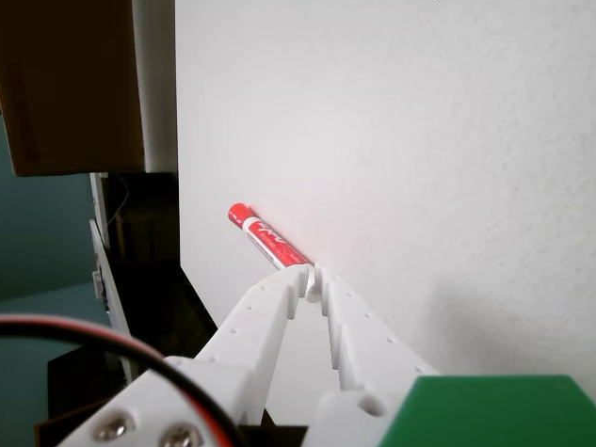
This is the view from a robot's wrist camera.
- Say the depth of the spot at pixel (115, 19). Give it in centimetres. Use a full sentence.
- The z-distance from the camera to the spot at pixel (115, 19) is 76.3 cm.
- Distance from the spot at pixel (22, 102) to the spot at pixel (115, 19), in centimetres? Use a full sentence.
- The spot at pixel (115, 19) and the spot at pixel (22, 102) are 28.5 cm apart.
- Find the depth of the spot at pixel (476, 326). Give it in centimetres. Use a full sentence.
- The spot at pixel (476, 326) has a depth from the camera of 13.2 cm.
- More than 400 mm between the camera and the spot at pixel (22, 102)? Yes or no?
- yes
